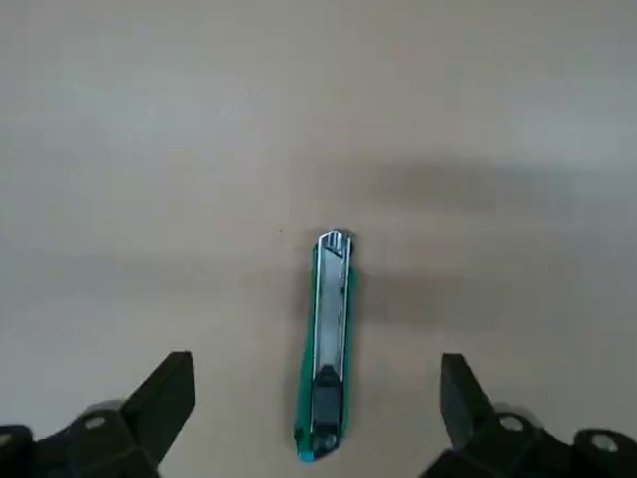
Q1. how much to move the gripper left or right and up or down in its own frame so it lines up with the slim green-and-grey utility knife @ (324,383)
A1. Left: 0.6 cm and down: 7.5 cm

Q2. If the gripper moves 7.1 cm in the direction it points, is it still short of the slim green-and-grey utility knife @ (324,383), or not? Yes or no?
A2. Yes

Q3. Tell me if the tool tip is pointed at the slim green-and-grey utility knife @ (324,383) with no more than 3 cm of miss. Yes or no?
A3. No

